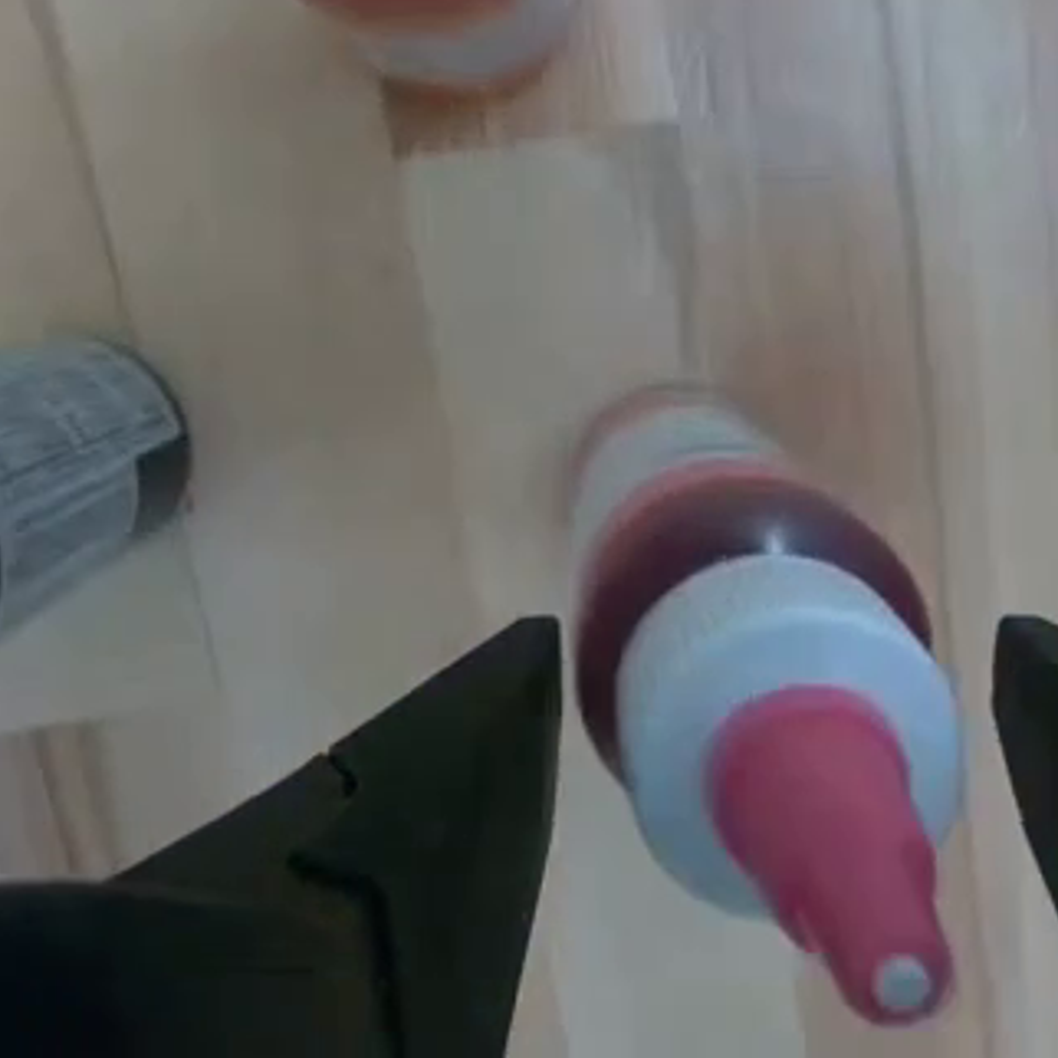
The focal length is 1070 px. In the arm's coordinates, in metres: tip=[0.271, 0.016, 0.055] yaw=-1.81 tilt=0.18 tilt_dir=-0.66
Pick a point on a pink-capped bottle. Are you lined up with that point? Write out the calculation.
Pink-capped bottle: at (757, 681)
Spot straight below the gripper: (778, 652)
Offset right in the image ≈ -0.006 m
Offset up in the image ≈ 0.008 m, ignoring height (the point only appears below the landing spot because of the viewpoint)
Image right, in the arm's axes = (cos(yaw), sin(yaw)) = (cos(-1.81), sin(-1.81)) = (-0.237, -0.972)
Image up, in the arm's axes = (-sin(yaw), cos(yaw)) = (0.972, -0.237)
Move = offset right × image right + offset up × image up = -0.006 × (-0.237, -0.972) + 0.008 × (0.972, -0.237) = (0.009, 0.004) m
New position = tip + move = (0.271, 0.016) + (0.009, 0.004) = (0.280, 0.020) m
Length of the move = √(0.009² + 0.004²) = 0.010 m
Lined up (within 0.02 m)? 0.010 < 0.02, so yes
